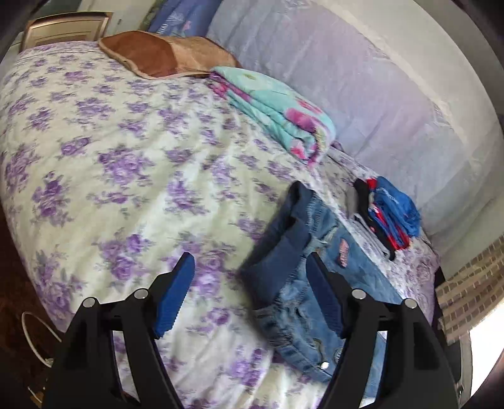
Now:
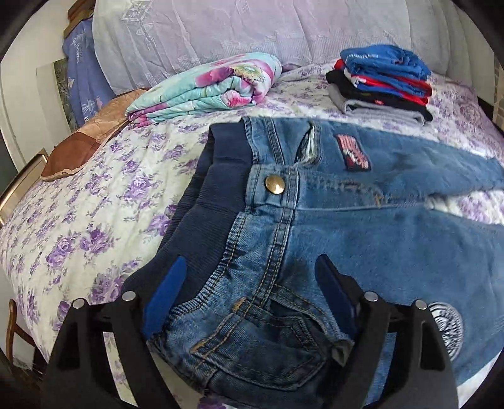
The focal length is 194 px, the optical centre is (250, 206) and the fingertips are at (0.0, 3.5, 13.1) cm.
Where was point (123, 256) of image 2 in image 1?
[213, 231]
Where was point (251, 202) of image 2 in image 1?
[306, 254]
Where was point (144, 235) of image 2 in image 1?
[236, 228]
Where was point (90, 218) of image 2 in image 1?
[167, 159]
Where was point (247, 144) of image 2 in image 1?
[306, 210]
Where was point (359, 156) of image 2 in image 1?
[344, 258]
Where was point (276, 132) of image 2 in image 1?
[321, 215]
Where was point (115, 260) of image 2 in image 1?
[205, 230]
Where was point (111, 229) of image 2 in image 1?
[195, 192]
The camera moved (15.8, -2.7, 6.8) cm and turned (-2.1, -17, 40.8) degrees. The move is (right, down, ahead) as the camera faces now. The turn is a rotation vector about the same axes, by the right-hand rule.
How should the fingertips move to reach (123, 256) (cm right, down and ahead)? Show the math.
Match in image 1: (213, 231)
Lens distortion: too large to triangulate
Depth ≈ 14.4 cm
Right of the camera ≈ -11.5 cm
Down from the camera ≈ 4.5 cm
Offset = (right, down, depth) − fingertips = (-11.5, 4.5, 14.4) − (0.0, 3.5, 13.1) = (-11.5, 1.0, 1.3) cm
Between the fingers? no
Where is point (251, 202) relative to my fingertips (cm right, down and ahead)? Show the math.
Match in image 1: (306, 254)
Lens distortion: small
With the camera's turn undone = (306, 254) rotated by (2.1, 17, -40.8) degrees = (391, 177)
Disparity in x = 391 − 251 = 140 px
Pixels from centre = 391 − 250 = 141 px
Depth = (focal length × move right − pixels from centre × move ahead) / disparity = (194 × 15.8 − 141 × 6.8) / 140 = (3065.2 − 958.8) / 140 = 2106.4 / 140 = 15.0 cm
Right of the camera = (x − centre x) × depth / focal length = (251 − 250) × 15.0 / 194 = 0.1 cm
Down from the camera = (y − centre y) × depth / focal length = (202 − 206) × 15.0 / 194 = -0.3 cm
Offset = (right, down, depth) − fingertips = (0.1, -0.3, 15.0) − (0.0, 3.5, 13.1) = (0.1, -3.8, 1.9) cm
Between the fingers? no
